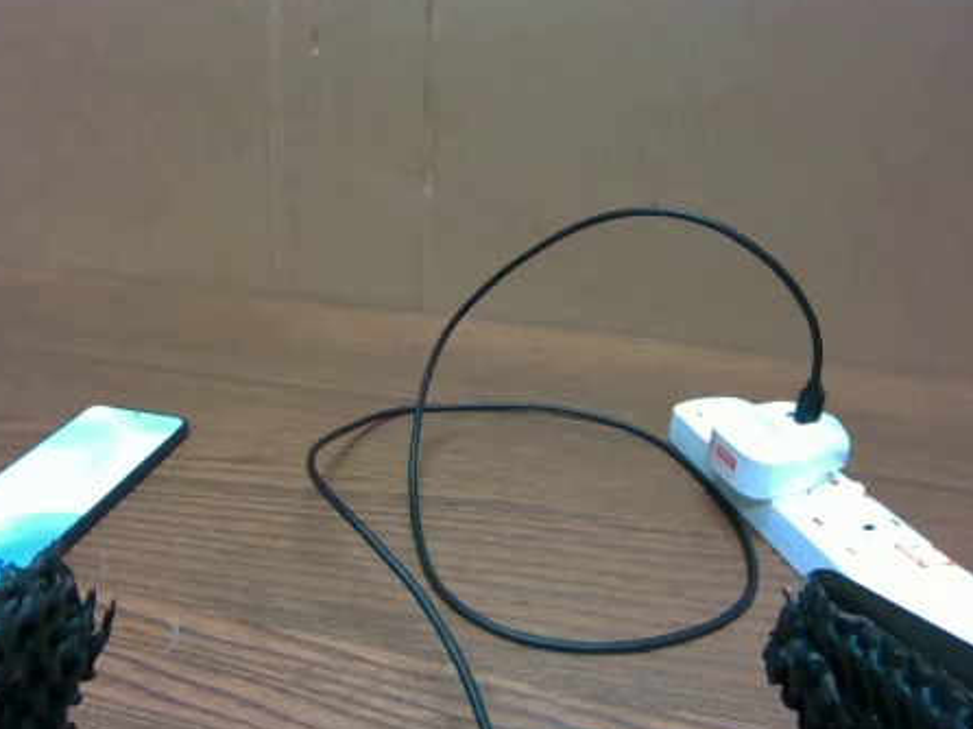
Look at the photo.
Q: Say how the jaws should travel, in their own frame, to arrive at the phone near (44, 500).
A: Left: 22.3 centimetres, then down: 16.5 centimetres, then forward: 23.9 centimetres.
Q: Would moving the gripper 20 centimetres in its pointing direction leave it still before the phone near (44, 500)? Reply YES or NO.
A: YES.
